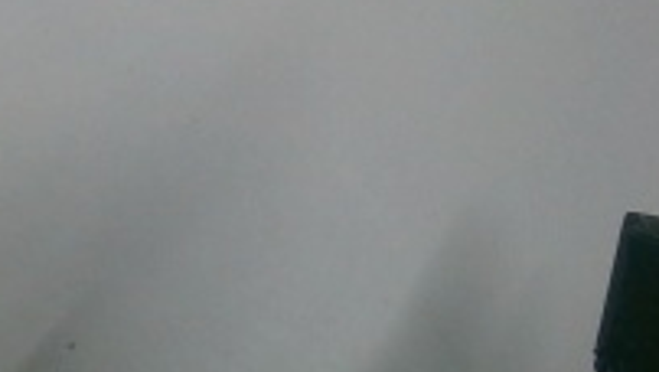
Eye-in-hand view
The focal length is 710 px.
Operator: How far into the scene is the surface at <442, 285>, counting from the camera?
Robot: 13.7 cm
Operator: Depth of the surface at <327, 321> from the viewer?
Robot: 12.9 cm
Operator: Work out how far the surface at <494, 279> is from the camera's viewpoint.
Robot: 14.1 cm
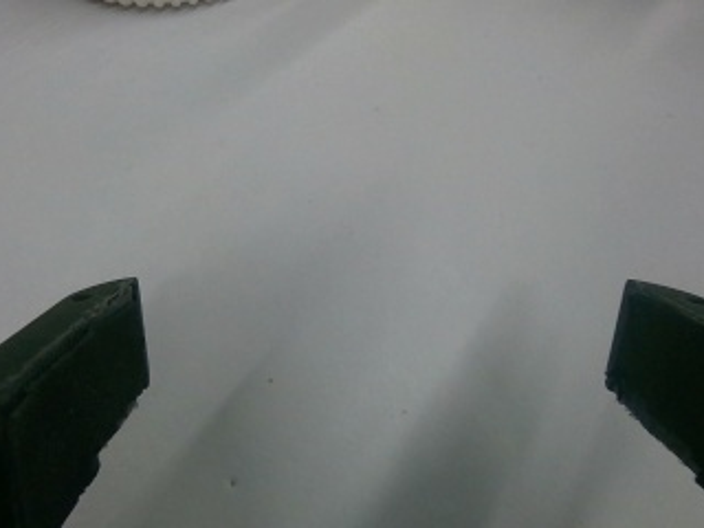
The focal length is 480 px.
Operator: How far into the scene is the surface at <500, 128>, counting from the camera?
Robot: 18.4 cm
Operator: Depth of the surface at <438, 150> from the viewer?
Robot: 17.5 cm
Operator: Work out how far the surface at <410, 405> is from the camera's viewpoint.
Robot: 12.5 cm
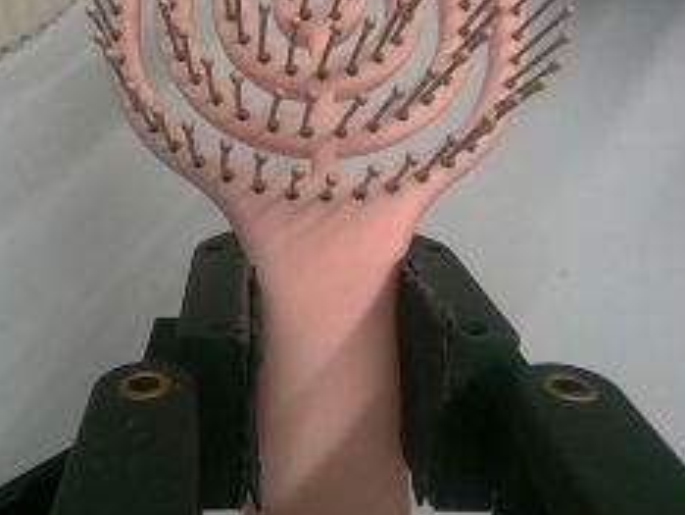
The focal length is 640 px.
Operator: How far into the scene is the surface at <263, 172>, counting from the camera?
Robot: 8.8 cm
Operator: Depth of the surface at <89, 39> from the viewer?
Robot: 20.1 cm
Operator: Work out how far the surface at <248, 169> is from the camera's viewpoint.
Robot: 8.7 cm
